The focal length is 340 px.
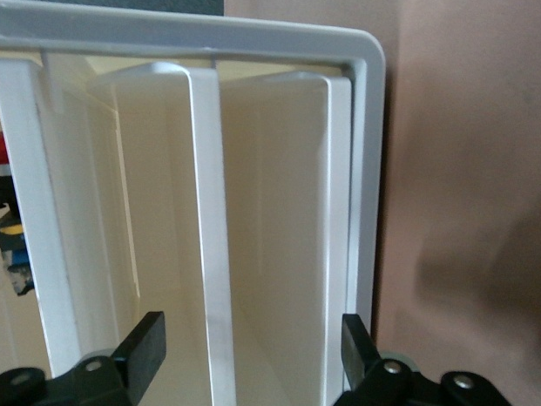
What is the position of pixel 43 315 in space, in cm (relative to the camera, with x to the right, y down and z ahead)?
(-9.0, 4.5, 13.3)

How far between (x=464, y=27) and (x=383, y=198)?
0.084m

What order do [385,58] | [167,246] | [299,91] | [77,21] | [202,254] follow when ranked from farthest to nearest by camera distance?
1. [167,246]
2. [299,91]
3. [385,58]
4. [202,254]
5. [77,21]

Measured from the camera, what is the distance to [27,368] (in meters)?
0.107

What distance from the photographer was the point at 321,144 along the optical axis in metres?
0.177

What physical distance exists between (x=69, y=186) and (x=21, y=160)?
0.028 m

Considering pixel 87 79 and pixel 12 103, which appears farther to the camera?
pixel 87 79

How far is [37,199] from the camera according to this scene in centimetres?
12.6

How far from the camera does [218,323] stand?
0.151m

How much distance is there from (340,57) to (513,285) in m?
0.115

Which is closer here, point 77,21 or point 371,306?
point 77,21

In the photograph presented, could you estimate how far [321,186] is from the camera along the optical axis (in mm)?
182

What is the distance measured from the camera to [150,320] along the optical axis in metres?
0.144

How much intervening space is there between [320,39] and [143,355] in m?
0.150

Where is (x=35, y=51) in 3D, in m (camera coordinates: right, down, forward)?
(-0.083, -0.054, 0.120)

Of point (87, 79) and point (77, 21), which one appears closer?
point (77, 21)

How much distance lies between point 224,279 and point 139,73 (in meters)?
0.095

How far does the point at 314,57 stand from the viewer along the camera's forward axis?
15.0cm

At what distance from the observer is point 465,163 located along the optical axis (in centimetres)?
13.0

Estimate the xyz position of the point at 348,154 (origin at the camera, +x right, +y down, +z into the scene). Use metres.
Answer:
(0.039, -0.024, 0.171)

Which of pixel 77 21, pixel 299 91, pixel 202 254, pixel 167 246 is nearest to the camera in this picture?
pixel 77 21

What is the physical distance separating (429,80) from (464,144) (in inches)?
1.32

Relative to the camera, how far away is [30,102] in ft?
0.393
